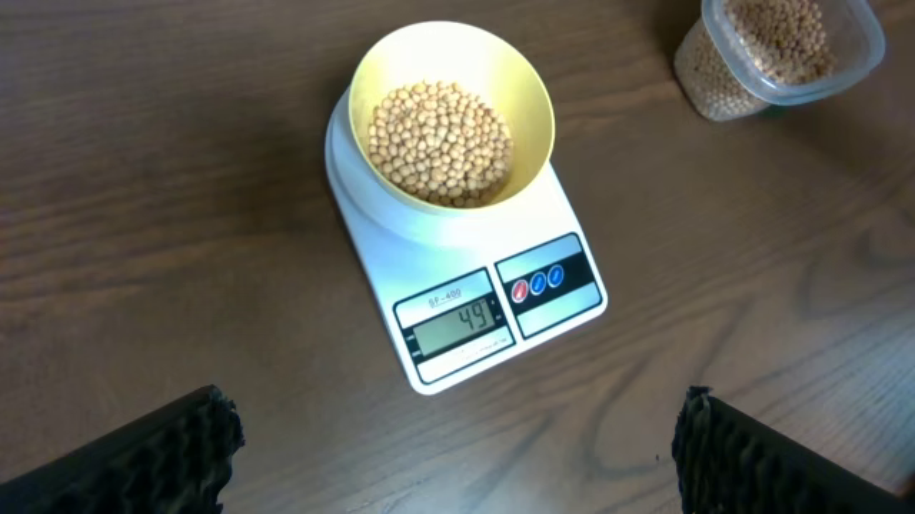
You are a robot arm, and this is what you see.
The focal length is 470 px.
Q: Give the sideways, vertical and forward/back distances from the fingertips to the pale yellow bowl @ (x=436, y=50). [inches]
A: Approximately 0.6 in to the left, 2.4 in up and 9.6 in forward.
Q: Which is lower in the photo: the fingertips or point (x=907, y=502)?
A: In the photo, point (x=907, y=502) appears lower than the fingertips.
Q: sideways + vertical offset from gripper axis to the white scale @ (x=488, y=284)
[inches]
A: In gripper coordinates, pointing the fingers straight at the white scale @ (x=488, y=284) calls for a shift of 0.7 in to the right and 3.1 in down.
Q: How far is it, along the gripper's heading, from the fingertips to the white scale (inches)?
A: 7.8 in ahead.
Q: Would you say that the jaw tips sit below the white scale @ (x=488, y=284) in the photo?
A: Yes.
